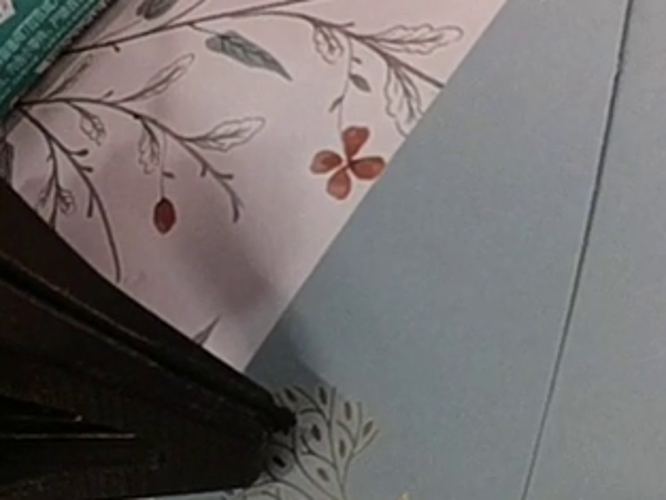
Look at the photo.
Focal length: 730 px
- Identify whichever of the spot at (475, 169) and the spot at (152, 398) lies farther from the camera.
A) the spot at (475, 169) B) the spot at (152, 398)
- A
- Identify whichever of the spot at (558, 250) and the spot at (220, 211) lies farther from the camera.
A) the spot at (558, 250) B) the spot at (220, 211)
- B
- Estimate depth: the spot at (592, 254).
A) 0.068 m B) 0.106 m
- B
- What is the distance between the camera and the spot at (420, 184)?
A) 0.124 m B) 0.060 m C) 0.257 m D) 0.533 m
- A
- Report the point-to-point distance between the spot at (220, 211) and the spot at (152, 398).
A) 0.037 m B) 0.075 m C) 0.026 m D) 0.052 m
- D
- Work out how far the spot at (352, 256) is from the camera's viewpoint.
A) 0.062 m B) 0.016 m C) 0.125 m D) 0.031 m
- C
